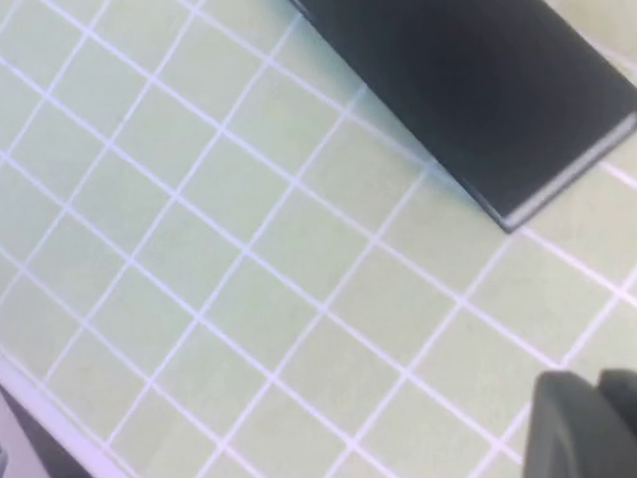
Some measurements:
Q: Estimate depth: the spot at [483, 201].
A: Roughly 33.3cm
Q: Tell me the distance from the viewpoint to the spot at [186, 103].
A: Roughly 41.4cm
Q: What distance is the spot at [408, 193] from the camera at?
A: Roughly 37.5cm
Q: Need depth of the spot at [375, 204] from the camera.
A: Roughly 37.8cm
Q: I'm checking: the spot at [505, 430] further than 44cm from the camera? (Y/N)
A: N
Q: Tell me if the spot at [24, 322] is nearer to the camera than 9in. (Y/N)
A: N
